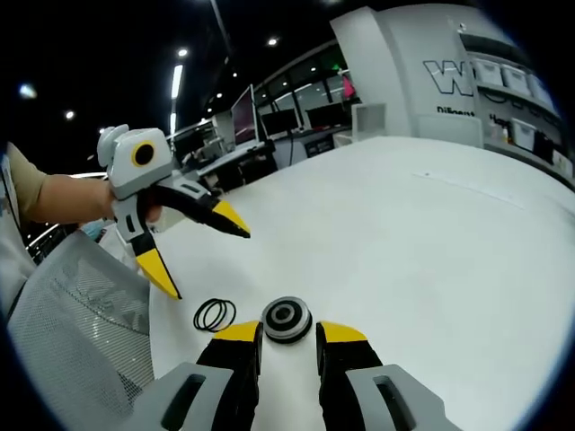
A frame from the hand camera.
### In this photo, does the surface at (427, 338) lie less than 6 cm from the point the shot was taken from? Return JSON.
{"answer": false}

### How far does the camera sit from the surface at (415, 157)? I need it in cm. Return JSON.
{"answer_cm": 45.9}

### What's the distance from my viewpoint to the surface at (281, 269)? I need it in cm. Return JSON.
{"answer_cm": 22.5}

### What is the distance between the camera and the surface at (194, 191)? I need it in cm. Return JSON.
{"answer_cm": 19.5}

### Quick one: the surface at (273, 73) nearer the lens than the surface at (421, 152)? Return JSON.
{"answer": false}

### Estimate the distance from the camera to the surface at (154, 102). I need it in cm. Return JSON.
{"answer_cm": 219.3}

